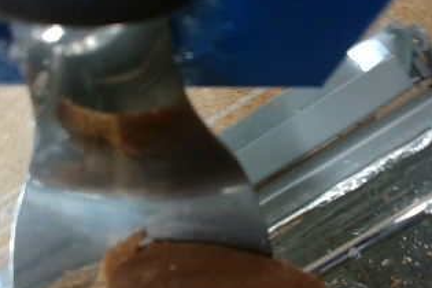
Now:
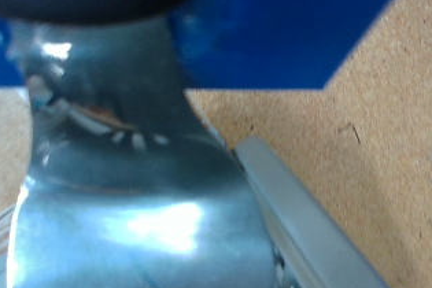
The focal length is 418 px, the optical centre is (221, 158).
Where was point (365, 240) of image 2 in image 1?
out of view
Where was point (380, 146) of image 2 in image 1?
out of view
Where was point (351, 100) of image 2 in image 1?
out of view
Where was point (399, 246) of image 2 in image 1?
out of view
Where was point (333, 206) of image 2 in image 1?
out of view
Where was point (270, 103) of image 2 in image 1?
out of view
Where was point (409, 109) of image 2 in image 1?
out of view
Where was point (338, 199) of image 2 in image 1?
out of view
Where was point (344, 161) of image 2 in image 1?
out of view
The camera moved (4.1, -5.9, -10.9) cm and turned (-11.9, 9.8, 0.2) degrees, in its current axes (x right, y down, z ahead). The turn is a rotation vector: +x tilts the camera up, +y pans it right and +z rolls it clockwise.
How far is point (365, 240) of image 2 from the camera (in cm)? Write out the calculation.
Same point in image 1: out of view, so can't triangulate
Estimated depth ≈ 38.7 cm
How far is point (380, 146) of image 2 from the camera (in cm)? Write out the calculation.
Same point in image 1: out of view, so can't triangulate
Estimated depth ≈ 35.3 cm
